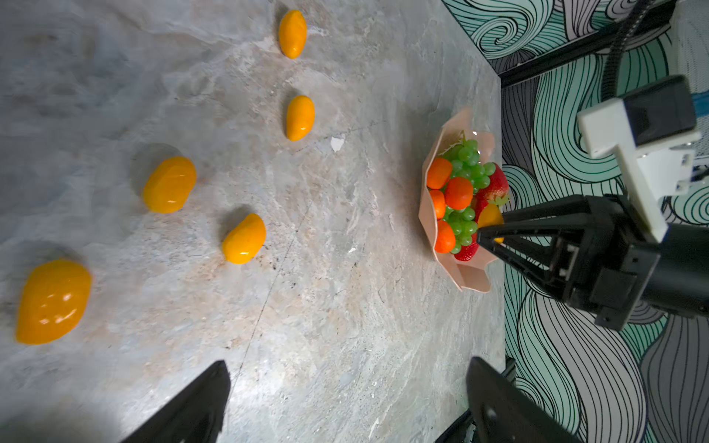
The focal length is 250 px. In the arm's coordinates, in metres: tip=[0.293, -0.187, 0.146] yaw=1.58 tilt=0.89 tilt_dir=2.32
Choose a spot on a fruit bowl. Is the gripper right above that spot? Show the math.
Fruit bowl: pixel (469, 275)
Where the gripper would land: (232, 306)
Offset right in the image ≈ 0.301 m
Offset up in the image ≈ 0.004 m
Image right, in the arm's axes = (cos(yaw), sin(yaw)) = (cos(1.58), sin(1.58)) = (-0.009, 1.000)
Image up, in the arm's axes = (-sin(yaw), cos(yaw)) = (-1.000, -0.009)
Move = offset right × image right + offset up × image up = 0.301 × (-0.009, 1.000) + 0.004 × (-1.000, -0.009) = (-0.007, 0.301) m
New position = tip + move = (0.293, -0.187) + (-0.007, 0.301) = (0.286, 0.114) m
Length of the move = √((-0.007)² + 0.301²) = 0.301 m
Lined up (within 0.02 m)? 0.301 ≥ 0.02, so no
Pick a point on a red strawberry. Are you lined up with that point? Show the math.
Red strawberry: pixel (496, 192)
Where the gripper would land: (232, 306)
Offset right in the image ≈ 0.346 m
Offset up in the image ≈ 0.119 m
Image right, in the arm's axes = (cos(yaw), sin(yaw)) = (cos(1.58), sin(1.58)) = (-0.009, 1.000)
Image up, in the arm's axes = (-sin(yaw), cos(yaw)) = (-1.000, -0.009)
Move = offset right × image right + offset up × image up = 0.346 × (-0.009, 1.000) + 0.119 × (-1.000, -0.009) = (-0.122, 0.345) m
New position = tip + move = (0.293, -0.187) + (-0.122, 0.345) = (0.171, 0.158) m
Length of the move = √((-0.122)² + 0.345²) = 0.366 m
Lined up (within 0.02 m)? 0.366 ≥ 0.02, so no
